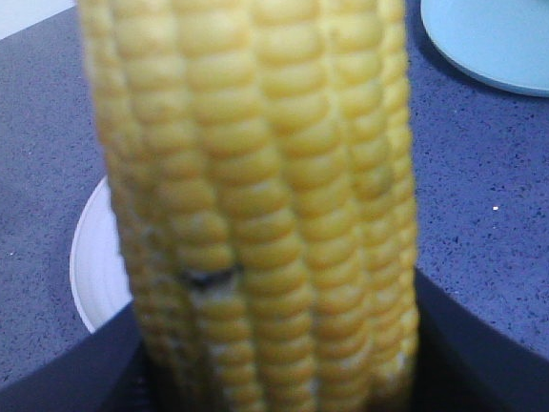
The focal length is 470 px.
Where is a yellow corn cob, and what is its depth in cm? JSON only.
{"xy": [247, 73], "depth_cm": 5.8}
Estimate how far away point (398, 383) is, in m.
0.08
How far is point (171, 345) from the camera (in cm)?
7.3
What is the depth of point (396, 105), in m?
0.07
